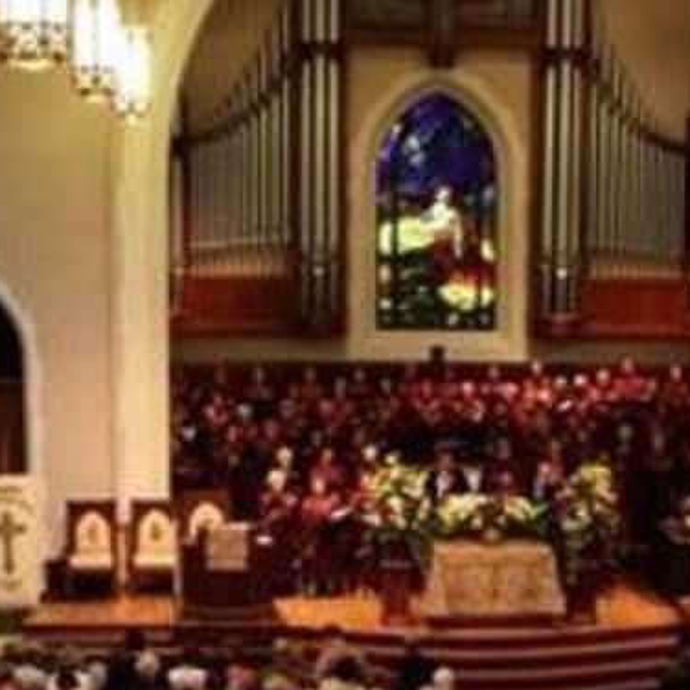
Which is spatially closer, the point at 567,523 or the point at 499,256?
the point at 567,523

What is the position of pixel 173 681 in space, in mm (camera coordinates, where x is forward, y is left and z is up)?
(12862, 1077, -2113)

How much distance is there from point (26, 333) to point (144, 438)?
56.4 inches

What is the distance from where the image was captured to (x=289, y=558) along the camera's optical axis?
18.4m

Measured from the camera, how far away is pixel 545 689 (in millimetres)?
16818

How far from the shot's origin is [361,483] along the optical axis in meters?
19.4

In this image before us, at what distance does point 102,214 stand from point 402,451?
4.06m

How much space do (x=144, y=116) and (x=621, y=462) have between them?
6.02m

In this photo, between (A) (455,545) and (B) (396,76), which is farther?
(B) (396,76)

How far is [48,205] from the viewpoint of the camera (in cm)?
1893

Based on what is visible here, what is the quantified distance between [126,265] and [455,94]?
474cm

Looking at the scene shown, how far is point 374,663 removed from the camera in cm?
1681

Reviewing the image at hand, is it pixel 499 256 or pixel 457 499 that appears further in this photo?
pixel 499 256

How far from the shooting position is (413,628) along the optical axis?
17253mm

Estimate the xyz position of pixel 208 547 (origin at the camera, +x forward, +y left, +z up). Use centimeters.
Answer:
(1750, 116, -172)

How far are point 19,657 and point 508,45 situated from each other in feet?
33.9

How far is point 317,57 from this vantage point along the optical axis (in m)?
21.0

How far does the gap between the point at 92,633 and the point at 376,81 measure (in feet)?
23.8

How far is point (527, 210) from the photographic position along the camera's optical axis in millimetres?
21881

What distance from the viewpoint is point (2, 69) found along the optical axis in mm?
18791

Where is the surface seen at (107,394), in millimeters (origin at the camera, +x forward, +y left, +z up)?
(19091, 2184, -462)
